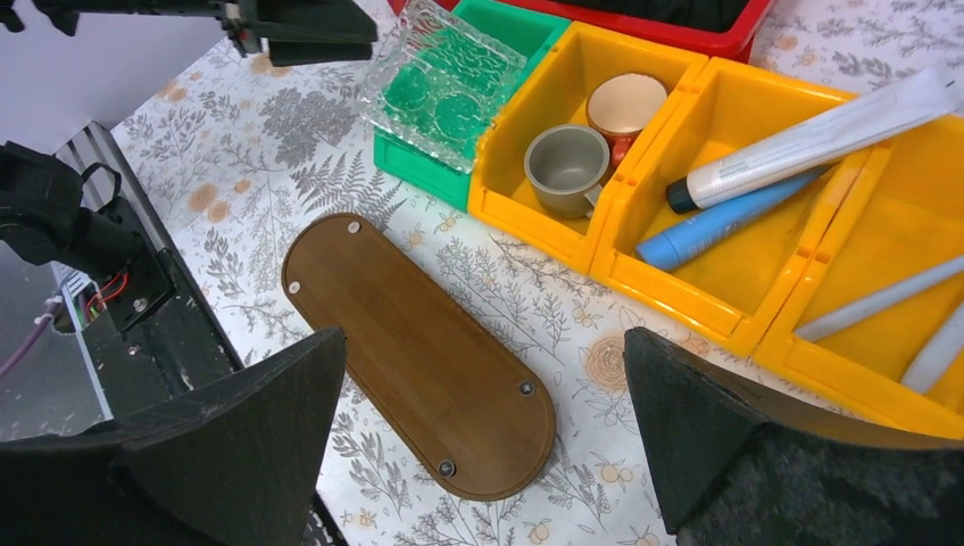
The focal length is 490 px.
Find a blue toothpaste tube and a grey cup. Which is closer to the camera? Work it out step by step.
Blue toothpaste tube: pixel (684, 239), depth ≈ 35.3 cm
Grey cup: pixel (567, 154), depth ≈ 40.6 cm
Depths: 35.3 < 40.6
Answer: blue toothpaste tube
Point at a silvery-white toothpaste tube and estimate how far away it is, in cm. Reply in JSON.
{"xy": [898, 107], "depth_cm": 28.0}
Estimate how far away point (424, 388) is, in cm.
36.6
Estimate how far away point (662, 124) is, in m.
0.347
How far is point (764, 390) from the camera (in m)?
0.094
